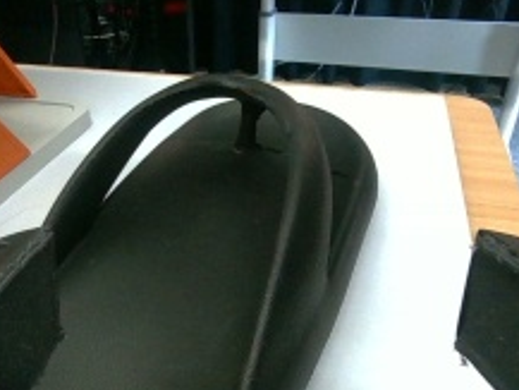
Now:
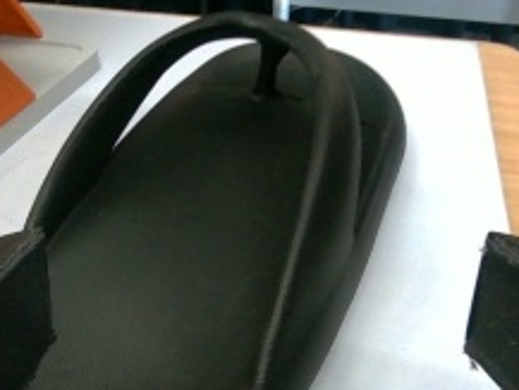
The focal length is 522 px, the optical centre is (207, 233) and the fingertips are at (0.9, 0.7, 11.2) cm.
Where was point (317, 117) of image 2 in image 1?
[289, 165]
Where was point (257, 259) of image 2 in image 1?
[237, 301]
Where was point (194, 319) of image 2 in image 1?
[179, 358]
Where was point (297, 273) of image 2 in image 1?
[274, 311]
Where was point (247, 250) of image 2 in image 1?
[229, 292]
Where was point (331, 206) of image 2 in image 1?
[304, 249]
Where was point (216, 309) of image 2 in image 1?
[199, 349]
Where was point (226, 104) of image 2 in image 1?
[209, 157]
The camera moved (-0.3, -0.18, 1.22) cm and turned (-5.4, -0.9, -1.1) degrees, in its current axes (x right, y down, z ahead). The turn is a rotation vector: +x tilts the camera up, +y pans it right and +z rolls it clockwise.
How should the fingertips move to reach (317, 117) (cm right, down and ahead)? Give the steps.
Match in image 1: (289, 165)
Lens distortion: small, but there's too little parallax to triangulate reliably
Depth by eye ≈ 16.8 cm
Right of the camera = (x − centre x) × depth / focal length = (317 − 207) × 16.8 / 522 = 3.5 cm
Down from the camera = (y − centre y) × depth / focal length = (117 − 233) × 16.8 / 522 = -3.7 cm
Offset = (right, down, depth) − fingertips = (3.5, -3.7, 16.8) − (0.9, 0.7, 11.2) = (2.6, -4.4, 5.6) cm
Between the fingers? no
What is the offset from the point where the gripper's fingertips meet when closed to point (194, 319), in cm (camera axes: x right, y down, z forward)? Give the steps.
Match in image 1: (179, 358)
Lens distortion: small
Corrected for the turn = (179, 358) rotated by (5.4, 0.9, 1.1) degrees = (186, 306)
Shift in y = 306 − 319 = -13 px
Pixels from centre = 306 − 233 = 73 px
Depth = (focal length × move down − pixels from centre × move ahead) / shift = (522 × (-0.18) − 73 × 1.22) / (-13) = (-93.96 − 89.06) / (-13) = -183.02 / (-13) = 14.1 cm
Right of the camera = (x − centre x) × depth / focal length = (194 − 207) × 14.1 / 522 = -0.4 cm
Down from the camera = (y − centre y) × depth / focal length = (319 − 233) × 14.1 / 522 = 2.3 cm
Offset = (right, down, depth) − fingertips = (-0.4, 2.3, 14.1) − (0.9, 0.7, 11.2) = (-1.3, 1.6, 2.9) cm
Between the fingers? no
